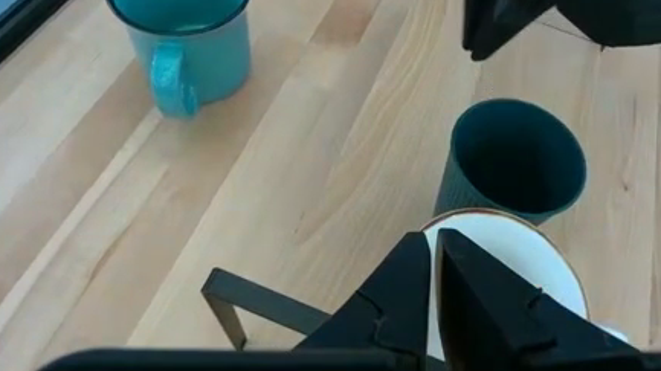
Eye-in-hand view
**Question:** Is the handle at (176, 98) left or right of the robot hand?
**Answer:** left

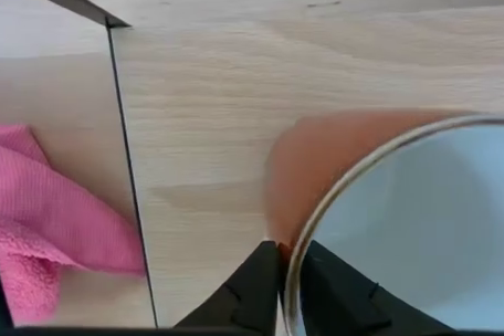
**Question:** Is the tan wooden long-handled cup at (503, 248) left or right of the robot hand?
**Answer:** right

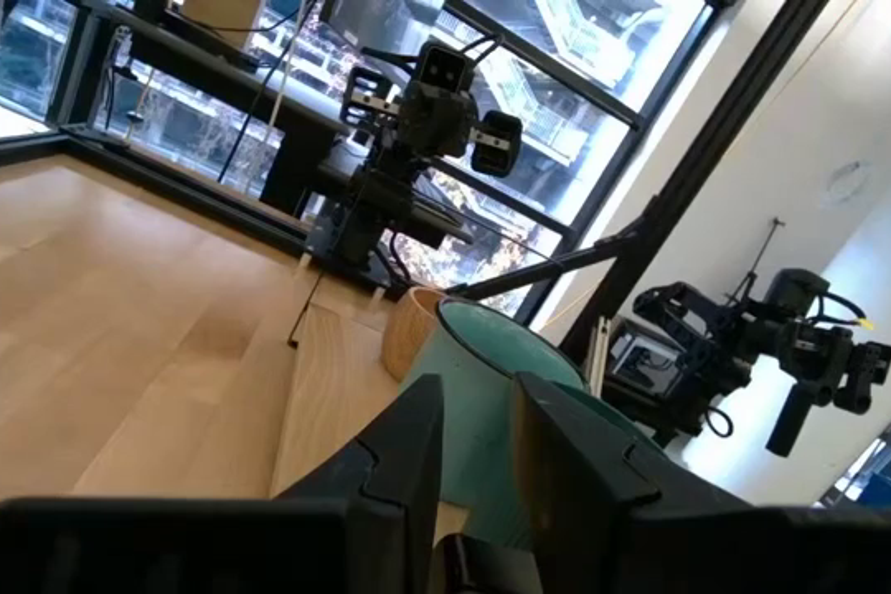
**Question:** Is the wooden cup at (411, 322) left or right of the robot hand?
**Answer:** left

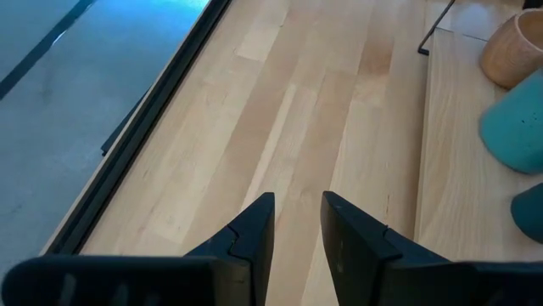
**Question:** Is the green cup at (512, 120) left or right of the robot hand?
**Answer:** right

